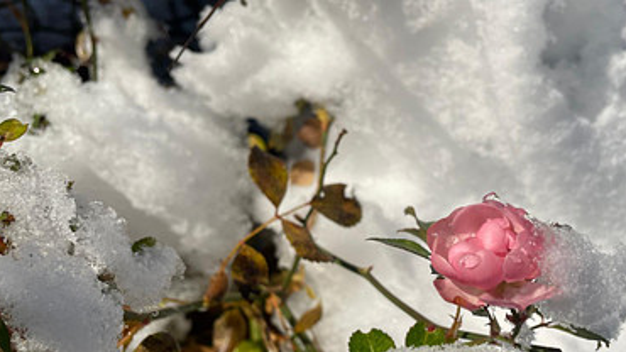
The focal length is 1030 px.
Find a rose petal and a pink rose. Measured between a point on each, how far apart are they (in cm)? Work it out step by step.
Rose petal: pixel (476, 264), depth ≈ 37.1 cm
Pink rose: pixel (488, 256), depth ≈ 37.1 cm
Difference in the image plane ≈ 0.5 cm
Depth difference = 37.1 − 37.1 = 0.0 cm
Distance = √(difference in the image plane² + depth difference²) = √(0.5² + 0.0²) = 0.5 cm
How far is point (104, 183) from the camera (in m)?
0.541
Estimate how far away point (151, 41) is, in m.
0.630
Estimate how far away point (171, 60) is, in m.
0.620
